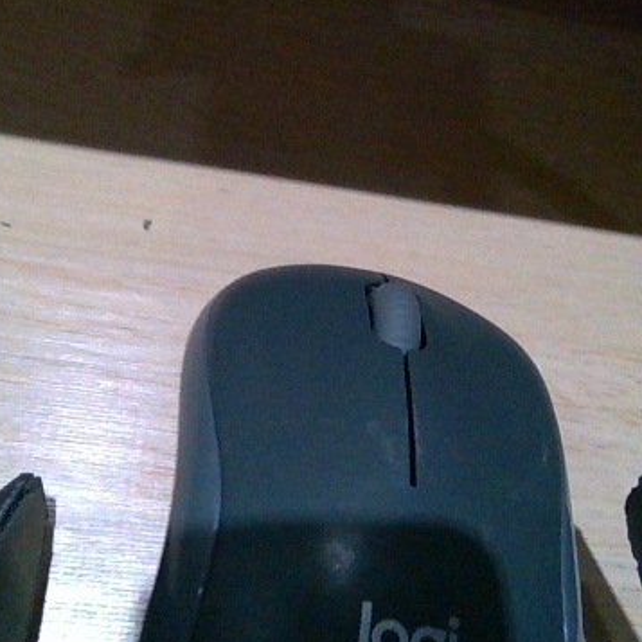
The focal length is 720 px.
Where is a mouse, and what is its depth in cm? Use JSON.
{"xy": [365, 599], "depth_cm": 8.0}
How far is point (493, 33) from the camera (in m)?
0.19
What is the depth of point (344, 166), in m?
0.15
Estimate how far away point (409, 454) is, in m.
0.09
